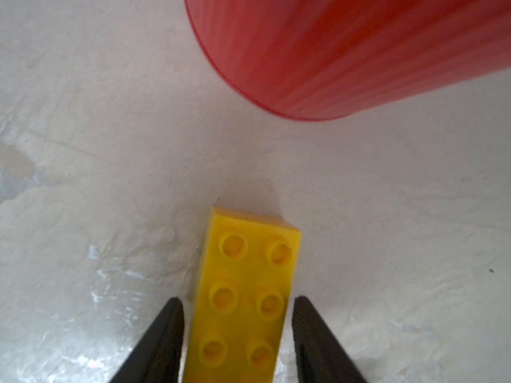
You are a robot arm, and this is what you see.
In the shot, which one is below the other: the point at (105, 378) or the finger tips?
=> the point at (105, 378)
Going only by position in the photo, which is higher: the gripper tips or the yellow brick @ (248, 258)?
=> the yellow brick @ (248, 258)
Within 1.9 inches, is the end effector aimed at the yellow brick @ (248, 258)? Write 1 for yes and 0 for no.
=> 1
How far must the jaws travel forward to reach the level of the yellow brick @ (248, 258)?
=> 0.3 inches
